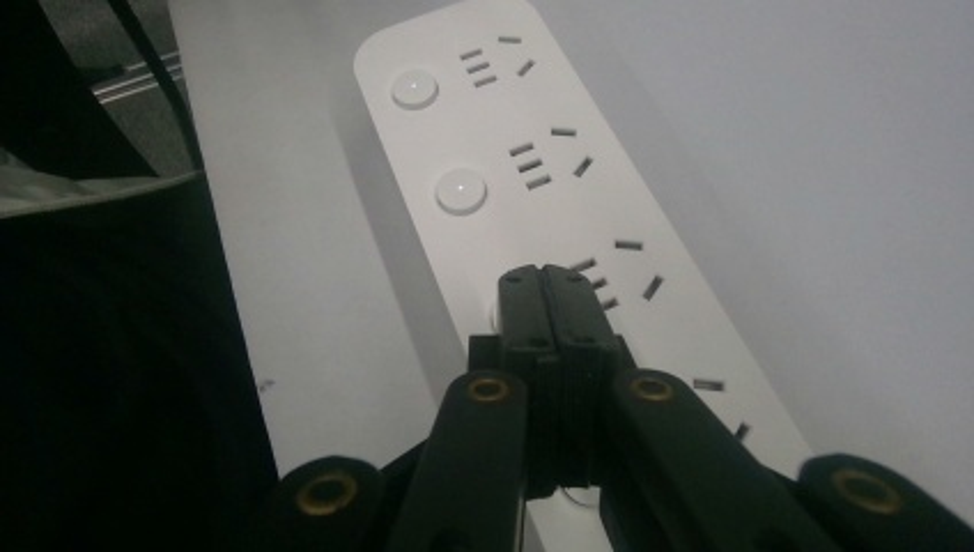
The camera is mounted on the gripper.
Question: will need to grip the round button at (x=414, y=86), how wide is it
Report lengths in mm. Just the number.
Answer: 14

